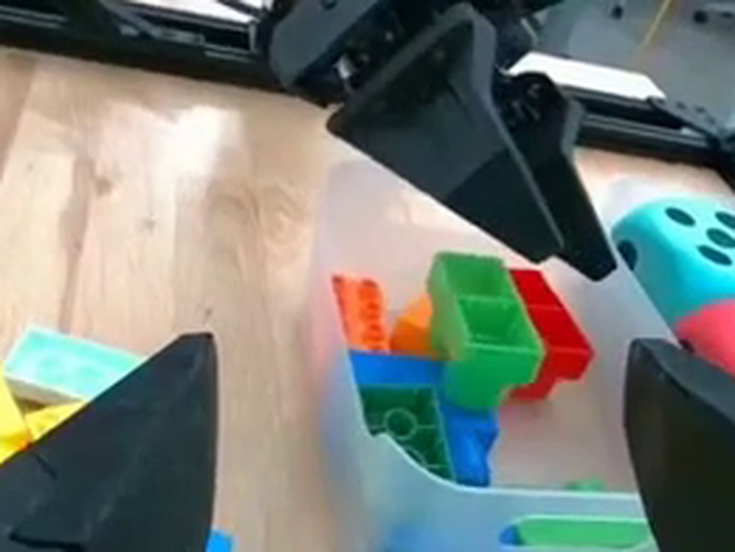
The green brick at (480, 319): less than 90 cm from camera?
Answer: Yes.
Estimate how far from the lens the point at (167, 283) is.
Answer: 44.2 cm from the camera.
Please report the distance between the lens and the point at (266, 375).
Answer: The camera is 41.0 cm from the point at (266, 375).
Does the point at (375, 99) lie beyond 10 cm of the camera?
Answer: Yes.
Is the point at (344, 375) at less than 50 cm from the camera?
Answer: Yes.
